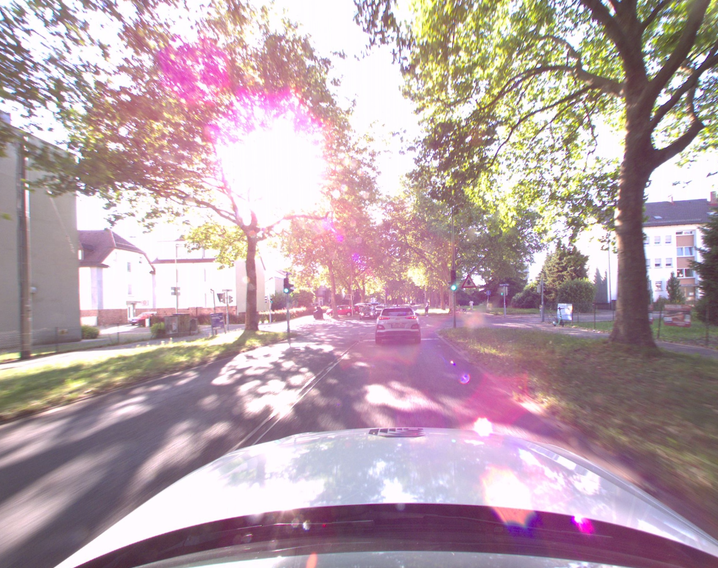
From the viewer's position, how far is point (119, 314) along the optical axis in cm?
4636

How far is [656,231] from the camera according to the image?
37.7 meters

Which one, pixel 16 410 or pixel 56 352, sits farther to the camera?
pixel 56 352

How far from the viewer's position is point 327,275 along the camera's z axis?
4893 centimetres

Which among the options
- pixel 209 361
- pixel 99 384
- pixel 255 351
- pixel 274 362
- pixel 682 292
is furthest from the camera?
pixel 682 292

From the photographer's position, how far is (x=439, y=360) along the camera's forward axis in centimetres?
871

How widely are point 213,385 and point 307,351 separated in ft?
15.9

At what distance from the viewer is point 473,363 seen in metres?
8.21

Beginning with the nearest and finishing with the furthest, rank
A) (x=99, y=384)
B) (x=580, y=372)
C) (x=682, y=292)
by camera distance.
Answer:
(x=580, y=372)
(x=99, y=384)
(x=682, y=292)

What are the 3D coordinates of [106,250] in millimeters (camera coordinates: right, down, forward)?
(-31215, -3938, 45288)

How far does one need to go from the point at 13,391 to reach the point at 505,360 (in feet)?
31.8

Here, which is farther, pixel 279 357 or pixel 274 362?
pixel 279 357

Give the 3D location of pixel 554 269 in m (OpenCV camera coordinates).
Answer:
(27.66, -2.06, 44.41)

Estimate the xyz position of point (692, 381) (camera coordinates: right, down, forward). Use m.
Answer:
(5.29, 1.52, 4.69)

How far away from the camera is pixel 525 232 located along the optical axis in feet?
113

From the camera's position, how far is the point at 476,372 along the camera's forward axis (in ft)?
23.0

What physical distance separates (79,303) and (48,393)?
58.5 feet

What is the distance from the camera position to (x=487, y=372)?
6.98m

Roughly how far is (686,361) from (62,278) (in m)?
26.5

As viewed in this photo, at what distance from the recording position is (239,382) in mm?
7013

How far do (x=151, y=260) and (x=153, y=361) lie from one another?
128 feet

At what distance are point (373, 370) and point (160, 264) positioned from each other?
4214 cm

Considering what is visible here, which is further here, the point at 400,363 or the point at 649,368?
the point at 400,363
